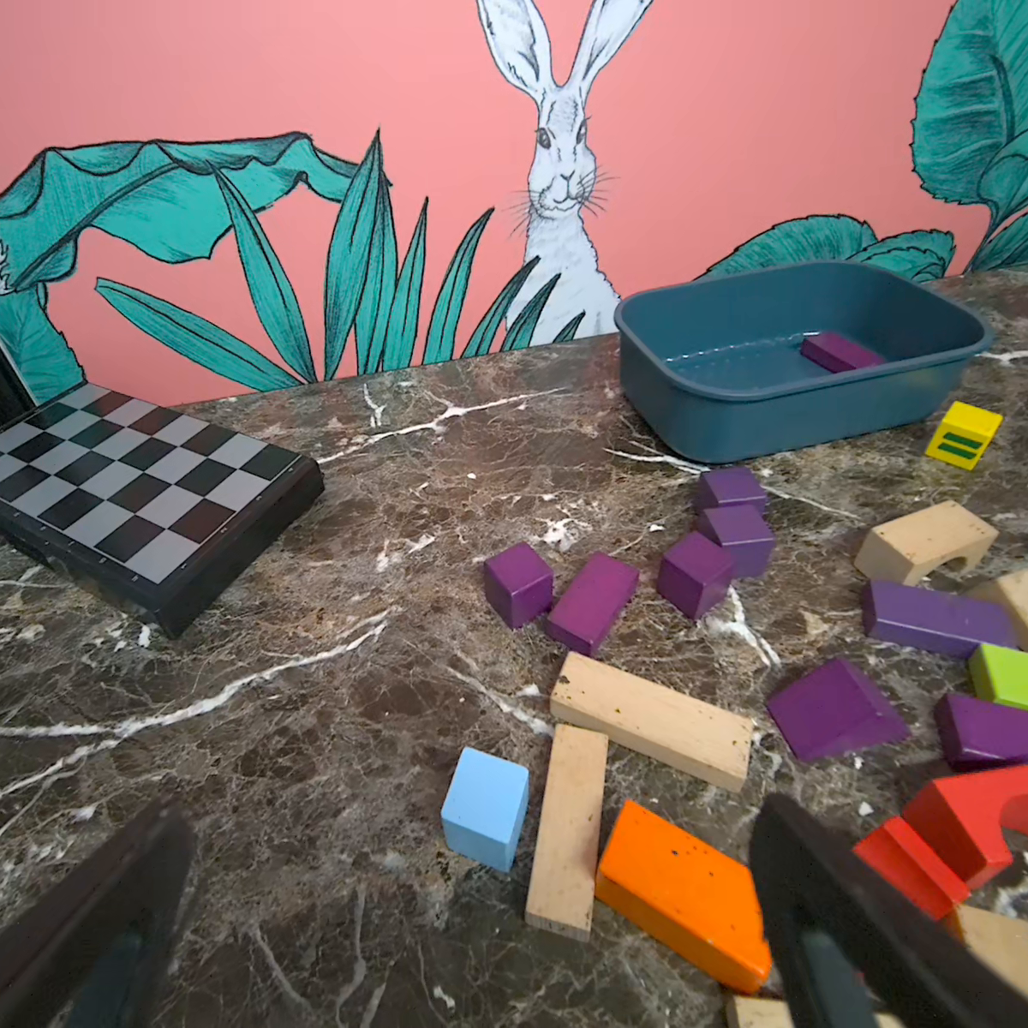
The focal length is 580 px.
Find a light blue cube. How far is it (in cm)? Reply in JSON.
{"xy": [483, 811], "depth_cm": 22.9}
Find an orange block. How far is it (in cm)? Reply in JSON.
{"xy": [666, 880], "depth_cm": 20.8}
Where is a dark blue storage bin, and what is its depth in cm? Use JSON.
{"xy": [768, 415], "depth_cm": 38.7}
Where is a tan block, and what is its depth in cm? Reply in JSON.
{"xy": [935, 537], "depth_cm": 31.7}
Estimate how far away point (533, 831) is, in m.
0.251
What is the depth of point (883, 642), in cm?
30.5
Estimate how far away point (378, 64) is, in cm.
45.5
